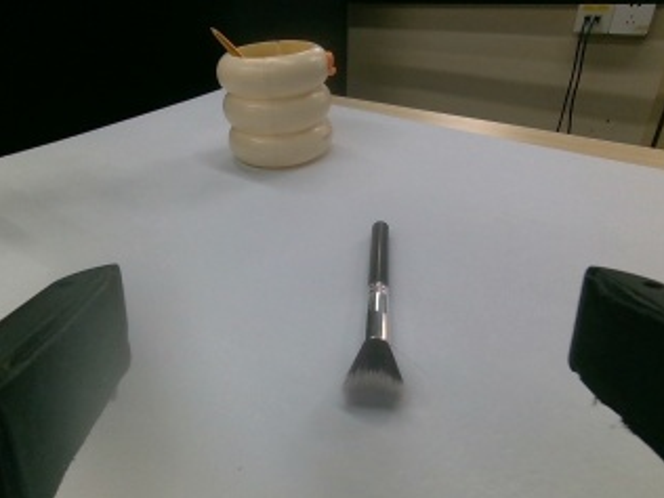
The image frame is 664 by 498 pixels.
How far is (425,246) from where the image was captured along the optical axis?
306mm

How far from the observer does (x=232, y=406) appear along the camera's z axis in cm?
20.5

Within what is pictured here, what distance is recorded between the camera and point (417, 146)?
17.97 inches

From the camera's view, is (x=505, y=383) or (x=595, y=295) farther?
(x=505, y=383)

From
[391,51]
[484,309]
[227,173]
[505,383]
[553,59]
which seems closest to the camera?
[505,383]

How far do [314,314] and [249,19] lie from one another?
1065 millimetres

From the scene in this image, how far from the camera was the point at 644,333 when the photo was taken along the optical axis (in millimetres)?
70

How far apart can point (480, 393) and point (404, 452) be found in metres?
0.05

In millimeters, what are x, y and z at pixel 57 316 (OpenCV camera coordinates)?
(-42, 10, 66)

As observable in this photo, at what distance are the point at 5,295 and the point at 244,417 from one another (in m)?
0.20

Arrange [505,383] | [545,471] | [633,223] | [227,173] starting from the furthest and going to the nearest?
[227,173] → [633,223] → [505,383] → [545,471]

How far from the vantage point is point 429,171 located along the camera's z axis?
0.41 meters

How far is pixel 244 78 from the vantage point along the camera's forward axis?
14.99 inches

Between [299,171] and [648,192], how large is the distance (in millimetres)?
276

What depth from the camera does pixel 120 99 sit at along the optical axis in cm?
91.1

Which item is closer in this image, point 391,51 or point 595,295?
point 595,295

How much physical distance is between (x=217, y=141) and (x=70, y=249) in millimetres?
221

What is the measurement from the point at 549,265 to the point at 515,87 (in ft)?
4.39

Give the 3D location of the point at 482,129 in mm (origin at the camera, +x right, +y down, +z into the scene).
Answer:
(174, -139, 540)

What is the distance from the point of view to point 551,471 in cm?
17.5

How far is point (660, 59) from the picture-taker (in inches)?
48.26

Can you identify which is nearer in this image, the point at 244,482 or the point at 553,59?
the point at 244,482

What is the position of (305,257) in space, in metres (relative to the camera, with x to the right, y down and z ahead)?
(-0.018, 0.006, 0.302)
